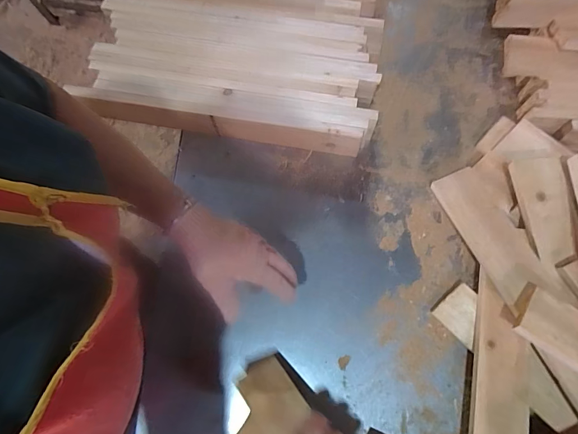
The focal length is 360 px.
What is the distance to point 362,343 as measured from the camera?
0.582 metres

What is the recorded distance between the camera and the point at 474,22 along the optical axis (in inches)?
29.30

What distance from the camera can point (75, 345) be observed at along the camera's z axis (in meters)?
0.231

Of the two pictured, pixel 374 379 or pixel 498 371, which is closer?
pixel 498 371

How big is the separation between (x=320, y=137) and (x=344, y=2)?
11.25 inches

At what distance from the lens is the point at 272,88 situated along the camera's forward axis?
63.8 cm

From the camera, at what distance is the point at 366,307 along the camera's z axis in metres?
0.592

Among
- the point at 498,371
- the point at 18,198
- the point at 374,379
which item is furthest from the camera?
the point at 374,379

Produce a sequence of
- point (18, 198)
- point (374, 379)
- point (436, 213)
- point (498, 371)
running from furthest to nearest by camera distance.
1. point (436, 213)
2. point (374, 379)
3. point (498, 371)
4. point (18, 198)

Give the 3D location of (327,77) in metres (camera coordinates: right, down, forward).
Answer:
(0.068, -0.248, 0.638)

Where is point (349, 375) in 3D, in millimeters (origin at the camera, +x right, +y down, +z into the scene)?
(96, 249, 570)

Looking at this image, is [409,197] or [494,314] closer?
[494,314]

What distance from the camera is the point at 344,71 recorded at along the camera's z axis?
2.111 ft

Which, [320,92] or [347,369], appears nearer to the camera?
[347,369]

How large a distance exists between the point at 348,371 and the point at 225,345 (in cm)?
20.0

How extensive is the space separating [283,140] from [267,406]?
0.434 m

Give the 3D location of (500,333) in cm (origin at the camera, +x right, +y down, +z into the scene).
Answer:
(30.4, 16.7, 51.4)

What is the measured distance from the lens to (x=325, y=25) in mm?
677

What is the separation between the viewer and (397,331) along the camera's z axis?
58.2cm

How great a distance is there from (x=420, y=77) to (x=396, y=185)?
243 mm

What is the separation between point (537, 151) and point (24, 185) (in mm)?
694

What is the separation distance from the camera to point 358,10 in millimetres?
686

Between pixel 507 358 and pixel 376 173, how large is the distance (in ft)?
1.139
